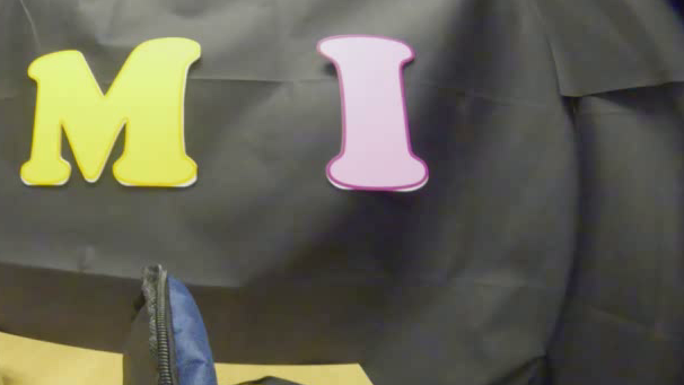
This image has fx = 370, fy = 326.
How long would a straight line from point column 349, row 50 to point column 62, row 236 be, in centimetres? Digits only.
59.9

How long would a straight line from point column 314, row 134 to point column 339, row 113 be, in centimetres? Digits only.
5.5

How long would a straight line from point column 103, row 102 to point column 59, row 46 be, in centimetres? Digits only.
20.2

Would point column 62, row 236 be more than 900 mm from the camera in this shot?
no

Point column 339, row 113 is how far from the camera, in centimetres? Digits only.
56.5

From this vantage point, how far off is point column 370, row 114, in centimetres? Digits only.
55.8

